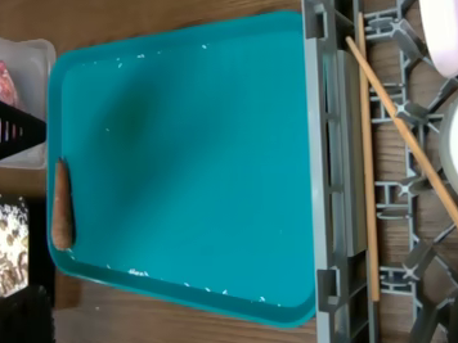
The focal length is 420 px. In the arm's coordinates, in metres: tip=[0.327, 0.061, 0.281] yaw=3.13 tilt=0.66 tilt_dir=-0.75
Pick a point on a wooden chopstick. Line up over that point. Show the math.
Wooden chopstick: pixel (454, 213)
Where the gripper would land: (422, 198)
Error right in the image ≈ 0.025 m
Error up in the image ≈ -0.007 m
Image right, in the arm's axes = (cos(yaw), sin(yaw)) = (cos(3.13), sin(3.13)) = (-1.000, 0.012)
Image up, in the arm's axes = (-sin(yaw), cos(yaw)) = (-0.012, -1.000)
Move = error right × image right + error up × image up = 0.025 × (-1.000, 0.012) + (-0.007) × (-0.012, -1.000) = (-0.025, 0.007) m
Goal = tip + move = (0.327, 0.061) + (-0.025, 0.007) = (0.302, 0.068) m
Length of the move = √((-0.025)² + 0.007²) = 0.026 m
Lined up before the move (within 0.02 m)? 0.026 ≥ 0.02, so no
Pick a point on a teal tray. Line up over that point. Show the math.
Teal tray: pixel (178, 105)
Where the gripper would land: (422, 198)
Error right in the image ≈ -0.264 m
Error up in the image ≈ 0.089 m
Image right, in the arm's axes = (cos(yaw), sin(yaw)) = (cos(3.13), sin(3.13)) = (-1.000, 0.012)
Image up, in the arm's axes = (-sin(yaw), cos(yaw)) = (-0.012, -1.000)
Move = error right × image right + error up × image up = -0.264 × (-1.000, 0.012) + 0.089 × (-0.012, -1.000) = (0.263, -0.092) m
Goal = tip + move = (0.327, 0.061) + (0.263, -0.092) = (0.590, -0.031) m
Length of the move = √(0.263² + (-0.092)²) = 0.279 m
Lined up before the move (within 0.02 m)? 0.279 ≥ 0.02, so no
